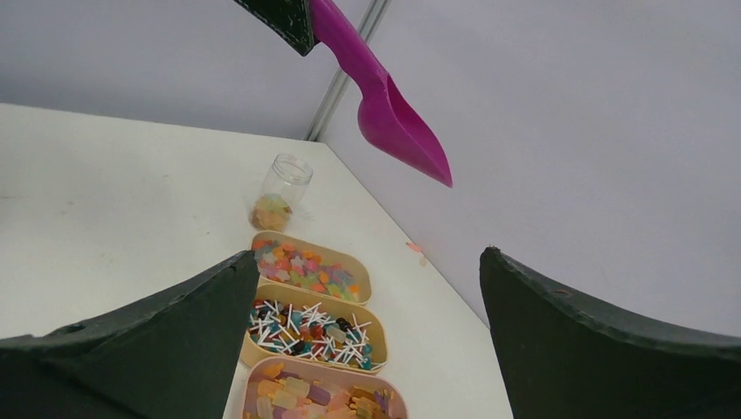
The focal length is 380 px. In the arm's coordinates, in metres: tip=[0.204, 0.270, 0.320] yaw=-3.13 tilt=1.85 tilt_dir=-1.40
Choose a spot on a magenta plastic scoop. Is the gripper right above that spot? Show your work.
Magenta plastic scoop: pixel (394, 130)
Spot straight below the gripper: below the image
Gap right in the image ≈ 0.022 m
Gap up in the image ≈ 0.170 m
Image right, in the arm's axes = (cos(yaw), sin(yaw)) = (cos(-3.13), sin(-3.13)) = (-1.000, -0.012)
Image up, in the arm's axes = (-sin(yaw), cos(yaw)) = (0.012, -1.000)
Move = gap right · image right + gap up · image up = 0.022 · (-1.000, -0.012) + 0.170 · (0.012, -1.000) = (-0.020, -0.170) m
Goal = tip + move = (0.204, 0.270) + (-0.020, -0.170) = (0.184, 0.100) m
Distance to move = √((-0.020)² + (-0.170)²) = 0.171 m
Lined up (within 0.02 m)? 0.171 ≥ 0.02, so no
